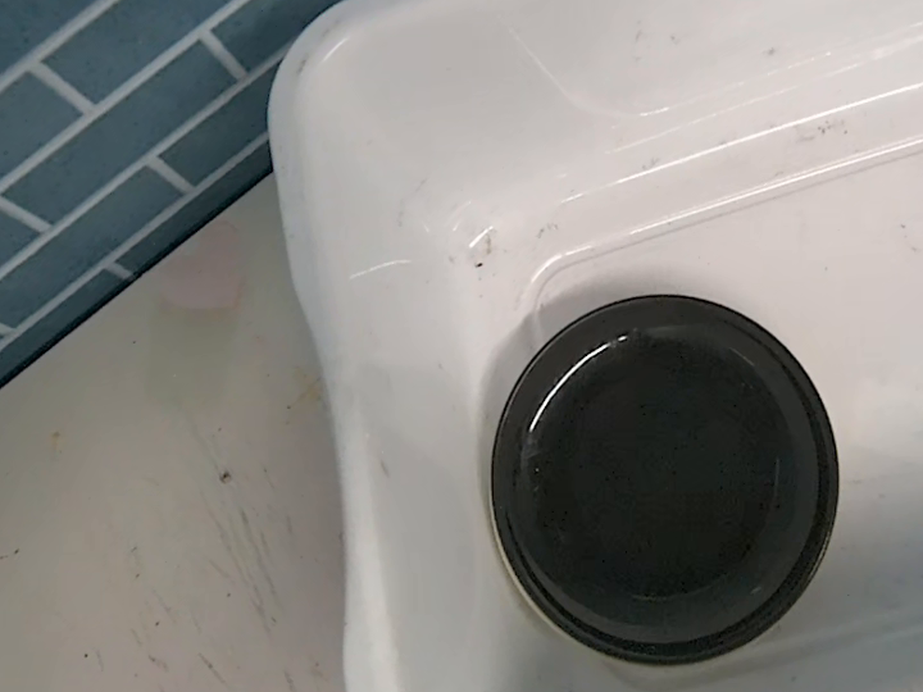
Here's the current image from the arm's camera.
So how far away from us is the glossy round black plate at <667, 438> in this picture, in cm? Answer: 38.8
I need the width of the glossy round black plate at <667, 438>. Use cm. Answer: 14.9
